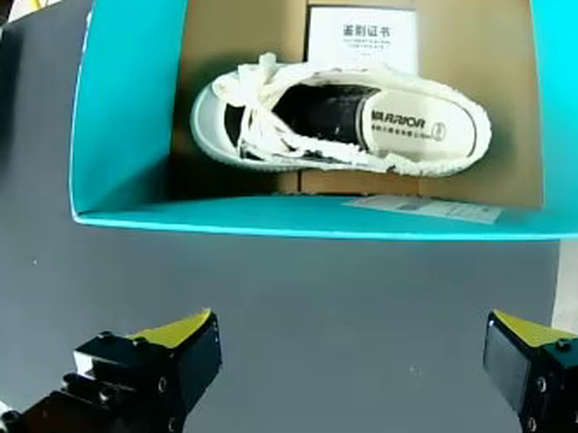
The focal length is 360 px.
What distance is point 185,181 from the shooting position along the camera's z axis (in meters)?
0.365

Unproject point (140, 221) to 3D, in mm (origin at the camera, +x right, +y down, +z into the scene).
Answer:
(-93, 4, 215)

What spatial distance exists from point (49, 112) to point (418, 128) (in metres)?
0.460

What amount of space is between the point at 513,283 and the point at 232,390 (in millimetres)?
330

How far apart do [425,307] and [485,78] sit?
0.795ft

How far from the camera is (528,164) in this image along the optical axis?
30.5 cm

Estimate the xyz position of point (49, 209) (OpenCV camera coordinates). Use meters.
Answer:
(-0.324, -0.003, 0.410)

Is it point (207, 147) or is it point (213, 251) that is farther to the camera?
point (213, 251)

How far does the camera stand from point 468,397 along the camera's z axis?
1.113 ft

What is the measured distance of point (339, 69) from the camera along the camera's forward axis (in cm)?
25.3

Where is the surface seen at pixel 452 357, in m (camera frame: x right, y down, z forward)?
(0.167, 0.155, 0.338)

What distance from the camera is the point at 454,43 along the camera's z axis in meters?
0.310

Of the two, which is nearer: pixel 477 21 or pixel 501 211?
pixel 501 211

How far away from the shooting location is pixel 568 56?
23.4 centimetres

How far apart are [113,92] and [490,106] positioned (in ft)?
1.132

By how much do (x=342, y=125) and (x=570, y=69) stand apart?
22.1cm

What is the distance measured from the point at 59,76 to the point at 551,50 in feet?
1.935

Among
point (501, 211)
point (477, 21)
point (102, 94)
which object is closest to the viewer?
point (102, 94)

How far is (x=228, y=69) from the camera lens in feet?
1.153

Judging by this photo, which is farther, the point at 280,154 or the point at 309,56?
the point at 309,56

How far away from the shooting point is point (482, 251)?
32.4 centimetres

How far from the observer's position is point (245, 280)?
1.204 ft

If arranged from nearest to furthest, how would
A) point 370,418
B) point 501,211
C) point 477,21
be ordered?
point 501,211 < point 477,21 < point 370,418
